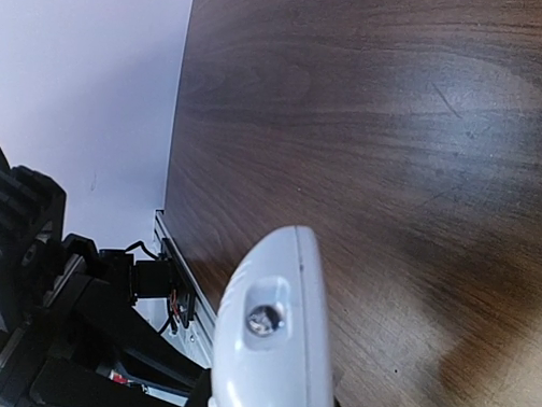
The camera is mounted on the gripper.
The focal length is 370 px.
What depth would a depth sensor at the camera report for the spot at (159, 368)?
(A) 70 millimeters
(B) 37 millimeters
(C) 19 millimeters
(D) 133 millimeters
(D) 133 millimeters
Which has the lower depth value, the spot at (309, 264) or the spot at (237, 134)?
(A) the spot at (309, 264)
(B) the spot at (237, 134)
(A) the spot at (309, 264)
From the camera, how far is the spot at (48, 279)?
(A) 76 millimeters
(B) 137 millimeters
(B) 137 millimeters
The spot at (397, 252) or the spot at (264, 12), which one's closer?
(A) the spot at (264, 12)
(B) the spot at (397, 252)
(B) the spot at (397, 252)
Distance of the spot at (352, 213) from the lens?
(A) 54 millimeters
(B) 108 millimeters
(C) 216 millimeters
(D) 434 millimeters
(C) 216 millimeters
